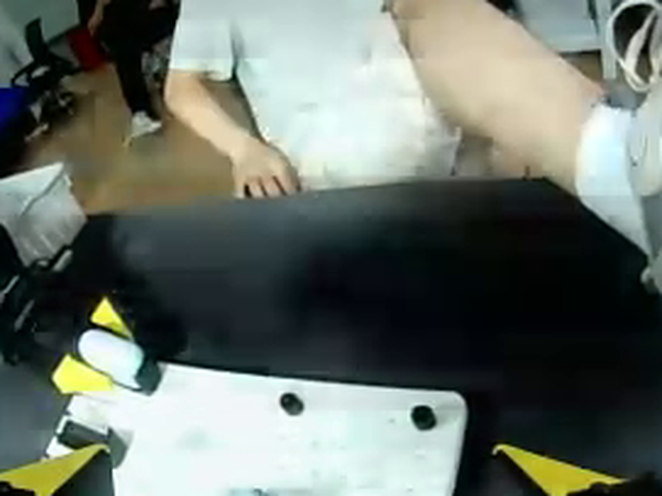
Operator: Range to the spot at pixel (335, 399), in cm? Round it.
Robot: The z-distance from the camera to the spot at pixel (335, 399) is 29 cm.
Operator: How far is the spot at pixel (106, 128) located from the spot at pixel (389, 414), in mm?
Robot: Straight-line distance, the spot at pixel (106, 128) to the spot at pixel (389, 414): 3120 mm.
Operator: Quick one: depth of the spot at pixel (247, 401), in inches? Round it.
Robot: In camera coordinates, the spot at pixel (247, 401) has a depth of 12 in.
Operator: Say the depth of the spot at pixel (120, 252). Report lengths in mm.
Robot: Looking through the camera, the spot at pixel (120, 252) is about 504 mm away.
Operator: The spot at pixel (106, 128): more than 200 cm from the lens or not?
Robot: Yep
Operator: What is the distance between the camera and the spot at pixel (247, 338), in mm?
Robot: Relative to the camera, the spot at pixel (247, 338) sits at a depth of 361 mm.
